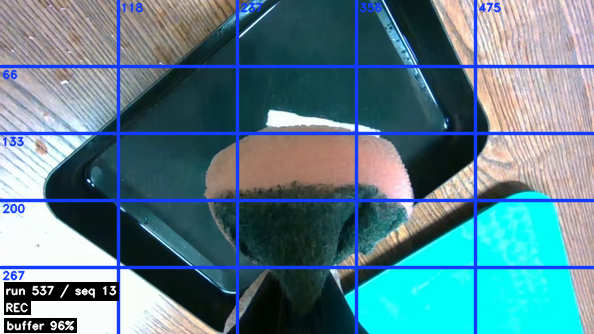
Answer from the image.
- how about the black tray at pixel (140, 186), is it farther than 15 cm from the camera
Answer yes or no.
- yes
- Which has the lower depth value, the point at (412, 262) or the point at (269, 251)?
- the point at (269, 251)
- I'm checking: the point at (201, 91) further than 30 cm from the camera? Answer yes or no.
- no
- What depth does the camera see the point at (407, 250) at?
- about 30.8 cm
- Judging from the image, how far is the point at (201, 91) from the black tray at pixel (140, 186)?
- about 8.7 cm
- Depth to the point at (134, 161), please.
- about 22.4 cm
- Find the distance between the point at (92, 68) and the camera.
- about 20.1 cm
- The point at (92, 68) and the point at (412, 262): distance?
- about 32.3 cm
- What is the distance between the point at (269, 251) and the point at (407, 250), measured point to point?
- about 27.3 cm
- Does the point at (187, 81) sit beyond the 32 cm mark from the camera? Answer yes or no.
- no
